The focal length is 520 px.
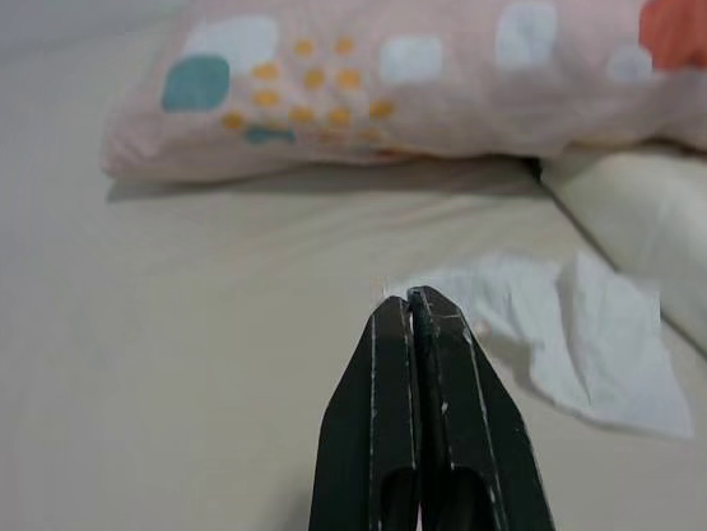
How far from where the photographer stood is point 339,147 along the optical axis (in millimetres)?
354

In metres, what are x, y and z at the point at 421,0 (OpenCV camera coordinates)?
(0.043, -0.167, 0.322)

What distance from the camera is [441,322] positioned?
0.280 feet

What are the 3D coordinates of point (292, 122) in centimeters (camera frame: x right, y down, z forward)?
(-3.9, -9.1, 33.2)

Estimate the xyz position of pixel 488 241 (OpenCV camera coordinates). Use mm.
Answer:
(93, -17, 354)

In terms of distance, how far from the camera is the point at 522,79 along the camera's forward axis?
0.308 m

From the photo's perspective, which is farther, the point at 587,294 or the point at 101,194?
the point at 101,194

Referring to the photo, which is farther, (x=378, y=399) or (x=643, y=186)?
(x=643, y=186)

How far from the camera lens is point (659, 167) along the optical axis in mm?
330

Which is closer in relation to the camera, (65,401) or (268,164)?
(65,401)

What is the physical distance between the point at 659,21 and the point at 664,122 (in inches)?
2.48

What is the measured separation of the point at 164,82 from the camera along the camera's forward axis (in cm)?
35.0

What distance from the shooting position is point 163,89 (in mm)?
349

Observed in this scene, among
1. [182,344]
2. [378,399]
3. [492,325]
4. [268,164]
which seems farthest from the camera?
[268,164]

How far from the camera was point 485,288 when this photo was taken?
29.2 centimetres

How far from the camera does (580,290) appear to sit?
29.4cm

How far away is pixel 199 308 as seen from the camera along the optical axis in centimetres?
33.6

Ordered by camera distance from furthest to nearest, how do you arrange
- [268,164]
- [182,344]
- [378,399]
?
[268,164]
[182,344]
[378,399]

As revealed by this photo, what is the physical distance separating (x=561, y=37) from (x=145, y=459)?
0.330 metres

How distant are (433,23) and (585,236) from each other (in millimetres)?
174

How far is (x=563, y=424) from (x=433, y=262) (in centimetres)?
12.7

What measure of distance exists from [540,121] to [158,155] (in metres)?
0.257

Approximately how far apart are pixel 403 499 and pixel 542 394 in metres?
0.230
